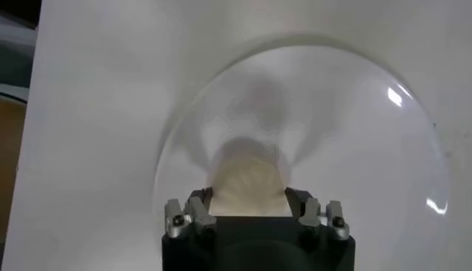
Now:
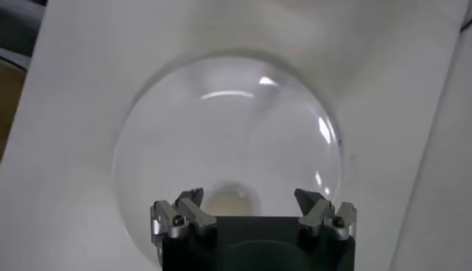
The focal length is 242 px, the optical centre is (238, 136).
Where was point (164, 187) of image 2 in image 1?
hidden
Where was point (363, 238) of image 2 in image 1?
out of view
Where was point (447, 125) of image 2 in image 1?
out of view
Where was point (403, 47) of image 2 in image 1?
out of view
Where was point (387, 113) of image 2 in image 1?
out of view
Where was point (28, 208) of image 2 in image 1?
out of view
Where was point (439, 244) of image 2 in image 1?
out of view
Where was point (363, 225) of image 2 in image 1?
out of view
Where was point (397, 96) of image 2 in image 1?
out of view
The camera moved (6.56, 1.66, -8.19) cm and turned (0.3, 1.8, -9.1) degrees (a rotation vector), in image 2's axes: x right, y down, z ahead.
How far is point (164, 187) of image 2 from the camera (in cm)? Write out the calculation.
Same point in image 1: hidden, so can't triangulate
Depth ≈ 34.1 cm
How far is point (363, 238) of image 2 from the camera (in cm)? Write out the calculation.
Same point in image 1: out of view, so can't triangulate
Depth ≈ 39.2 cm
